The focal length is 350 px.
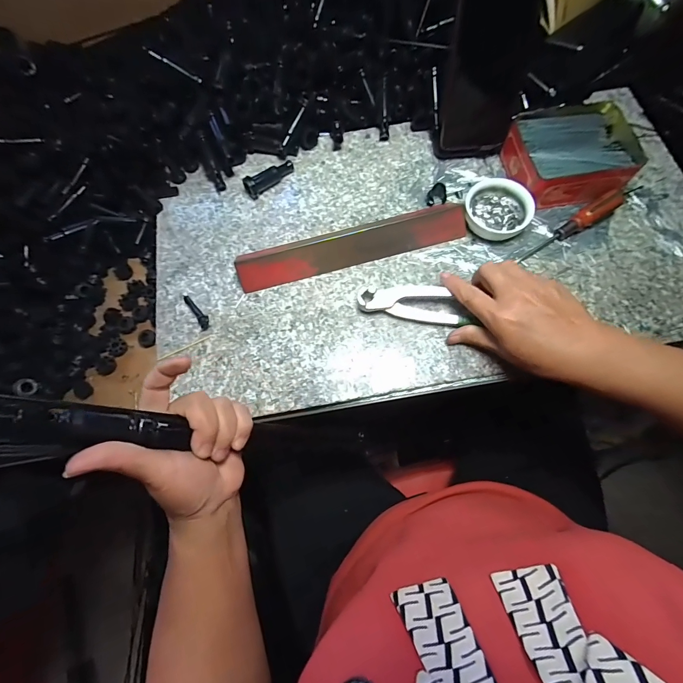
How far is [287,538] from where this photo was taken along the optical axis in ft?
1.54

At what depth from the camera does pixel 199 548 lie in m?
0.26

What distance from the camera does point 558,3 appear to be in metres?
0.43

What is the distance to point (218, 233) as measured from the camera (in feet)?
1.38

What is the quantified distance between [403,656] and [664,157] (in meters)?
0.60

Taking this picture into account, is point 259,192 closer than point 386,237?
No

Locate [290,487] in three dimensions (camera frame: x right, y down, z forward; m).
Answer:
(-0.072, 0.203, 0.489)

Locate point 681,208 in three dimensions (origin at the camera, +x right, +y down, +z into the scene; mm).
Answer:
(397, -155, 409)

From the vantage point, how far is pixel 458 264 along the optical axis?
39.4 centimetres

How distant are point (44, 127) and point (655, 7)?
0.83 m

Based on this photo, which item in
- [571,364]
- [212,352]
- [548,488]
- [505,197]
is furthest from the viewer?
[548,488]

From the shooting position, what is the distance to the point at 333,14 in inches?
17.41

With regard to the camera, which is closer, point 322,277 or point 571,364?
point 571,364

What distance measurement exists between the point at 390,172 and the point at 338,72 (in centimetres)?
13.5

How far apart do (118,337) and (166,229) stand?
0.14 meters

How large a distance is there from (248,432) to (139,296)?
0.810 feet

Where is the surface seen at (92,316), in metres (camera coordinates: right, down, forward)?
(-0.291, -0.029, 0.409)

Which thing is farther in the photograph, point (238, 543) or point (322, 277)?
point (322, 277)

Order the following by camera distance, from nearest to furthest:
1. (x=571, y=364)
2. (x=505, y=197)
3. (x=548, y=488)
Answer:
(x=571, y=364), (x=505, y=197), (x=548, y=488)

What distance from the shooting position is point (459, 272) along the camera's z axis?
39.1 centimetres

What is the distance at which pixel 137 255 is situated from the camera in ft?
1.42

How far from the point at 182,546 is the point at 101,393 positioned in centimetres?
22.0

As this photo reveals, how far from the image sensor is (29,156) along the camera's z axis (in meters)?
0.45
